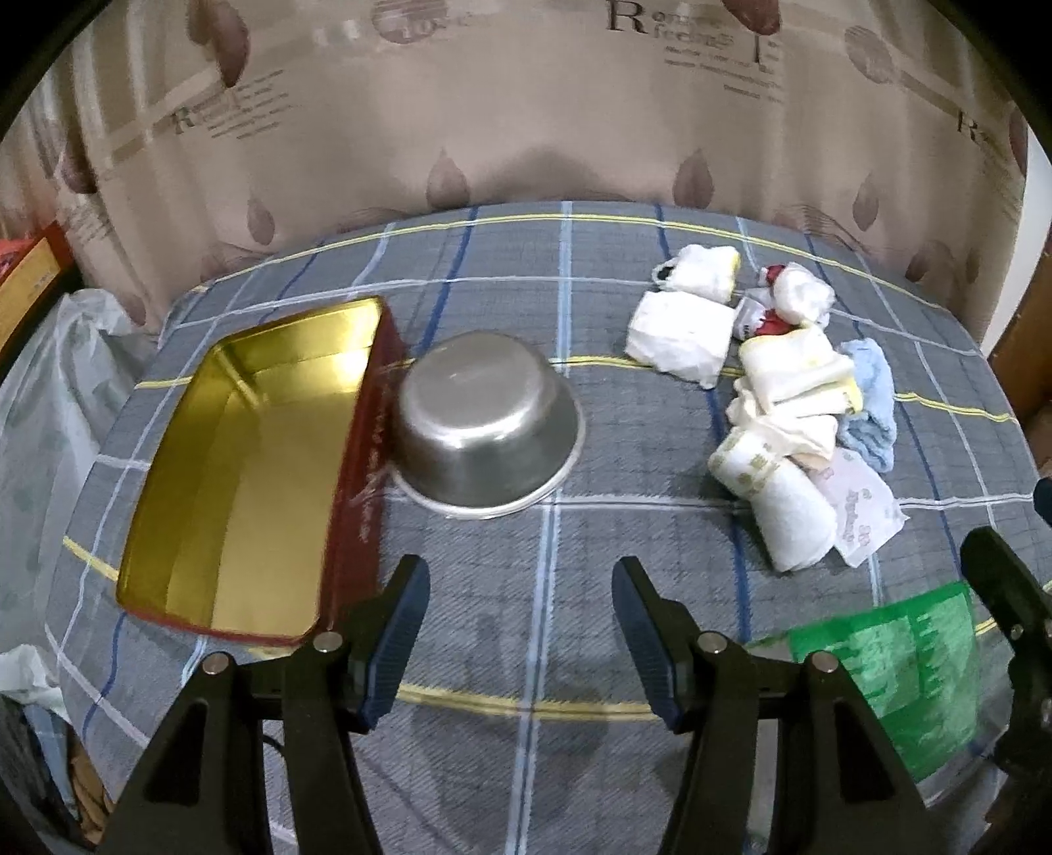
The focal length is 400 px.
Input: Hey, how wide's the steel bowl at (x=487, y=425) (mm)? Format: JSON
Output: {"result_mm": 110}
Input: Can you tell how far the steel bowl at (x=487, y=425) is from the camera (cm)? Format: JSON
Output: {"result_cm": 20.1}
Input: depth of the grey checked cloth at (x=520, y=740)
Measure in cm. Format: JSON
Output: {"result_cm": 14.8}
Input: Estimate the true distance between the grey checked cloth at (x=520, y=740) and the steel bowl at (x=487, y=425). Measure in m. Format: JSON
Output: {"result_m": 0.153}
